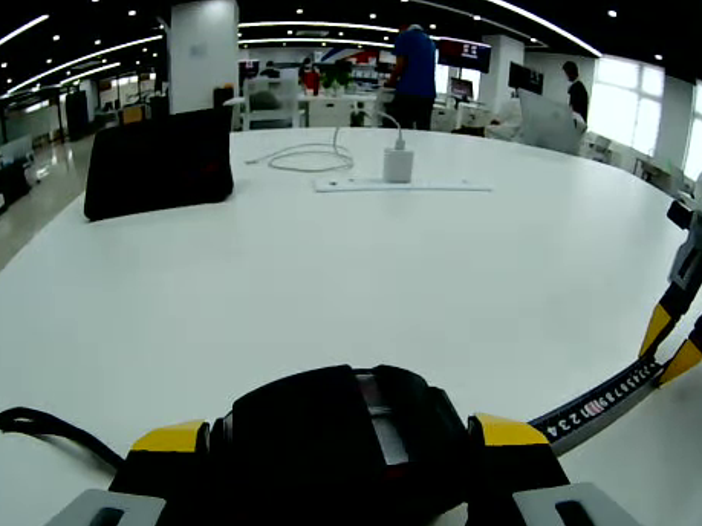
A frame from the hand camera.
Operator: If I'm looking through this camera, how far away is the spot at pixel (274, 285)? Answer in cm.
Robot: roughly 25.7 centimeters
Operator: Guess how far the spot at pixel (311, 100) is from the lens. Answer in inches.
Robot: roughly 114.2 inches
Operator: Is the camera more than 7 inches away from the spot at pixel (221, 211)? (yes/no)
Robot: yes
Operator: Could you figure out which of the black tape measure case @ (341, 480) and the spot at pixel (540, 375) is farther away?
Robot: the spot at pixel (540, 375)
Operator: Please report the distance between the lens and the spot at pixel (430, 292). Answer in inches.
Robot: roughly 10.2 inches
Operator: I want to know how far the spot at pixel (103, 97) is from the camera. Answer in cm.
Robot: roughly 430.7 centimeters
